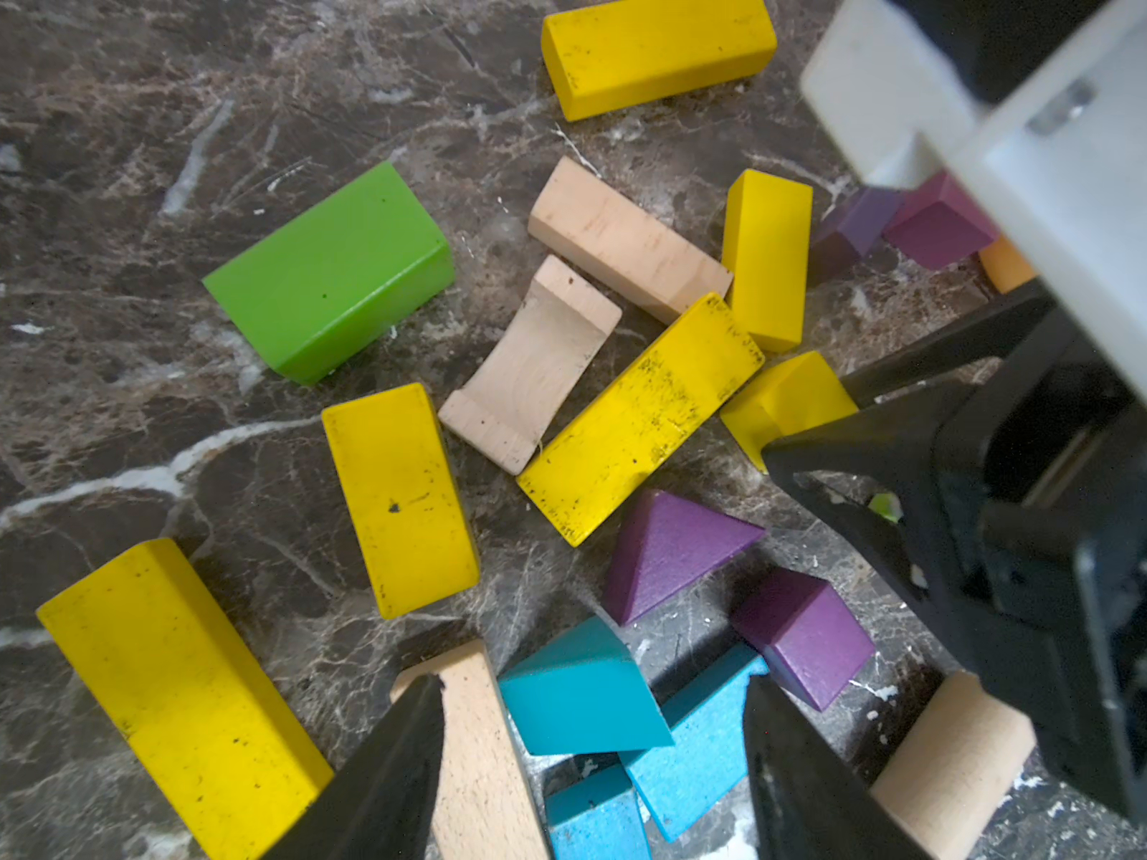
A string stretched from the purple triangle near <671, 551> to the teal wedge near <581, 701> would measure 5.1cm.
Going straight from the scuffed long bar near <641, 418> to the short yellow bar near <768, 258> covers 8.1cm.
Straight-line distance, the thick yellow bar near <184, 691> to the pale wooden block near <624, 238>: 18.6cm.
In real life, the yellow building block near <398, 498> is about 5.8cm long.
